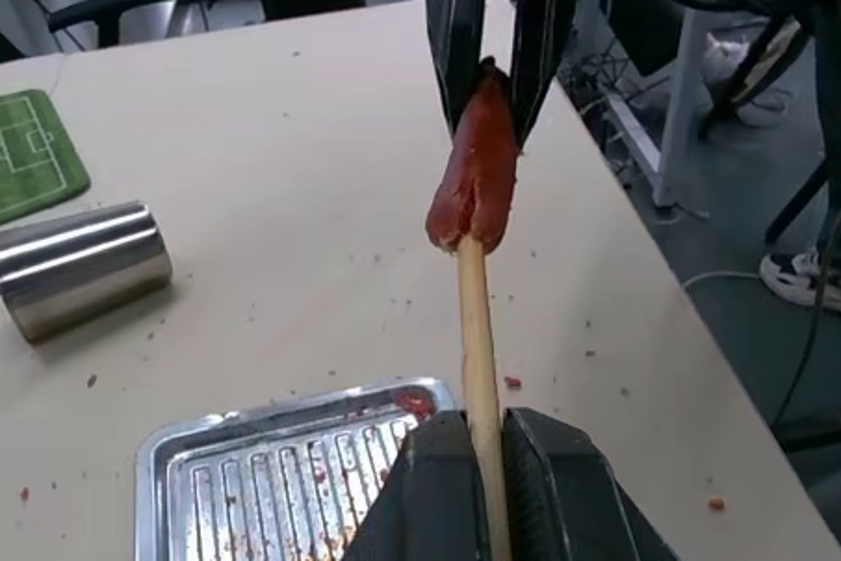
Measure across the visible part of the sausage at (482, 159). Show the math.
Real size ≈ 1.4 cm
Edges: (452, 149), (514, 170)
Size in pixels = √((514 - 452)² + (170 - 149)²) = 65 px
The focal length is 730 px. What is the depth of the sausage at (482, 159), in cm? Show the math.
Distance from the camera = focal length · real size / size in pixels = 730 · 1.4 / 65 = 15.7 cm
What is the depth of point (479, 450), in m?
0.092
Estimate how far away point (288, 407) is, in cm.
31.7
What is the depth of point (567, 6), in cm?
18.6
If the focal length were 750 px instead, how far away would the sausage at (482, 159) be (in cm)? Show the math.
Distance from the camera = focal length · real size / size in pixels = 750 · 1.4 / 65 = 16.2 cm
